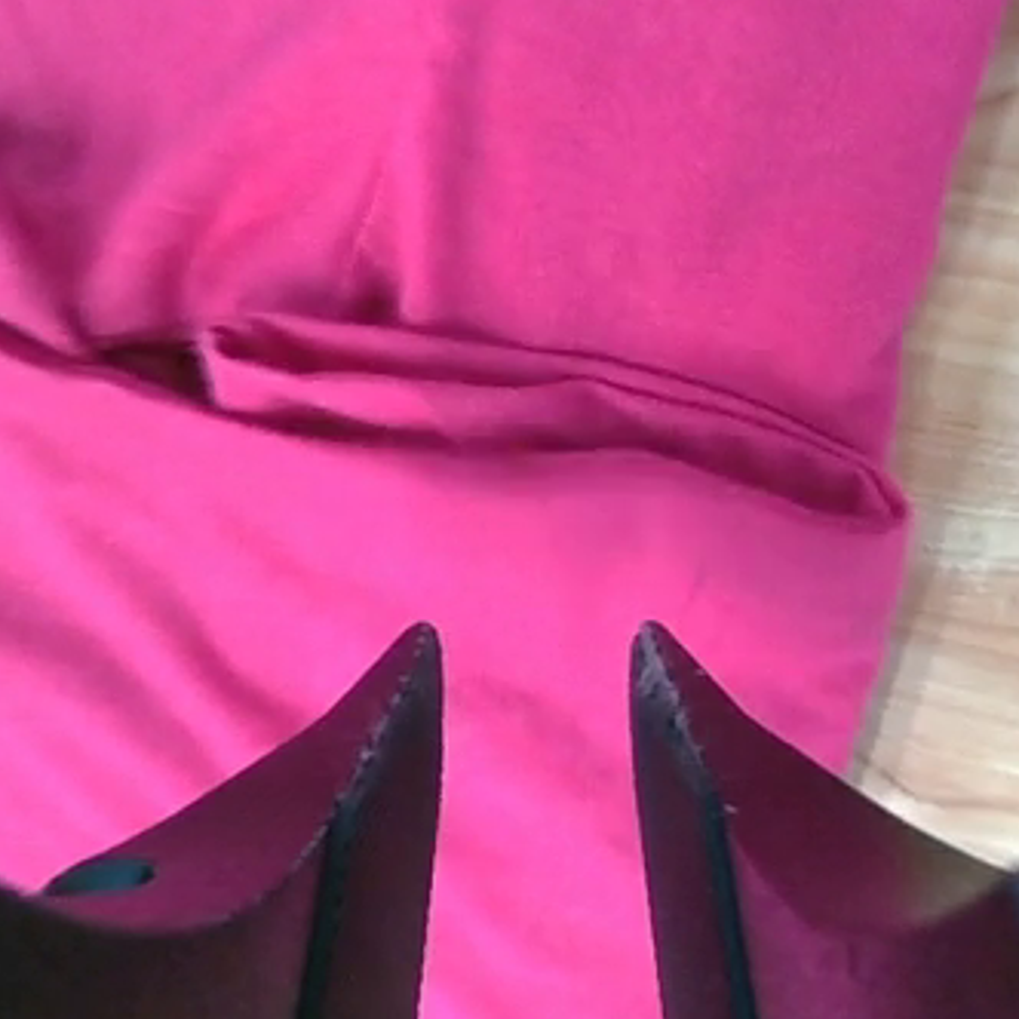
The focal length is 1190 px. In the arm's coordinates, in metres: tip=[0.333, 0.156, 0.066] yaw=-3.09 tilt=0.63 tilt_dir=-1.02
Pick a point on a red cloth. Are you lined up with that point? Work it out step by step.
Red cloth: at (302, 207)
Going straight down, the gripper lands at: (623, 546)
Gap right in the image ≈ -0.055 m
Gap up in the image ≈ 0.050 m
Image right, in the arm's axes = (cos(yaw), sin(yaw)) = (cos(-3.09), sin(-3.09)) = (-0.999, -0.052)
Image up, in the arm's axes = (-sin(yaw), cos(yaw)) = (0.052, -0.999)
Move = gap right × image right + gap up × image up = -0.055 × (-0.999, -0.052) + 0.050 × (0.052, -0.999) = (0.058, -0.047) m
Goal = tip + move = (0.333, 0.156) + (0.058, -0.047) = (0.391, 0.109) m
Distance to move = √(0.058² + (-0.047)²) = 0.075 m
Lined up (within 0.02 m)? 0.075 ≥ 0.02, so no
